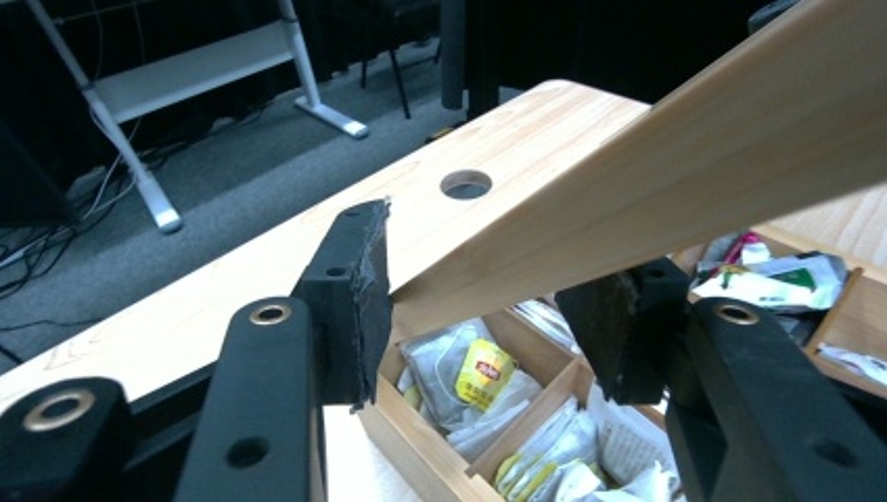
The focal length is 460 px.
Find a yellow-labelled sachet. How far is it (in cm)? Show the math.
Location: (488, 367)
Opposite edges: (468, 400), (497, 348)
Size in the image = sqrt((497 - 468)^2 + (400 - 348)^2) = 60 px
Real size ≈ 3.0 cm
Depth = focal length * real size / size in the image = 460 * 3.0 / 60 = 23.0 cm
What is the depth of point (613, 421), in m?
0.196
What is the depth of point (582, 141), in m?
0.478
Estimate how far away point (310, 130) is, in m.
1.931
